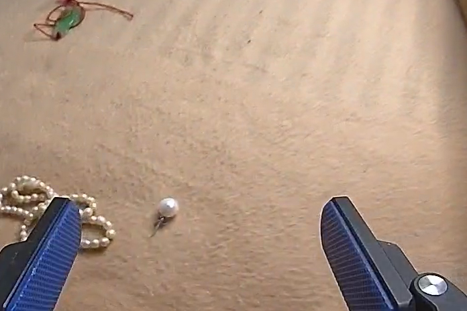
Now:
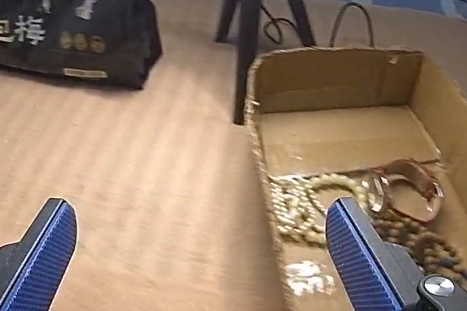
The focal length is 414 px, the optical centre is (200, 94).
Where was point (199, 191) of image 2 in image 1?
[400, 27]
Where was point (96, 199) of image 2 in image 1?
[279, 24]
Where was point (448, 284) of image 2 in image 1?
on the gripper
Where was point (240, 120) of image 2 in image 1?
out of view
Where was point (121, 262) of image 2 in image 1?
[315, 91]
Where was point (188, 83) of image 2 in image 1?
out of view
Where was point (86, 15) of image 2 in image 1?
out of view
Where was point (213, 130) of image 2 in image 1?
out of view
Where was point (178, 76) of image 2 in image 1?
out of view
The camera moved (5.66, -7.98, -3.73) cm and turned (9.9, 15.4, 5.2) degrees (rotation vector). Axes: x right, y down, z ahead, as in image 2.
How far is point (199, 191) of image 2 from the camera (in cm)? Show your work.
In image 1: (400, 27)
Lens distortion: too large to triangulate
Estimated depth ≈ 30.5 cm
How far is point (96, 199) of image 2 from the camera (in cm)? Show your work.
In image 1: (279, 24)
Lens distortion: too large to triangulate
Estimated depth ≈ 30.1 cm
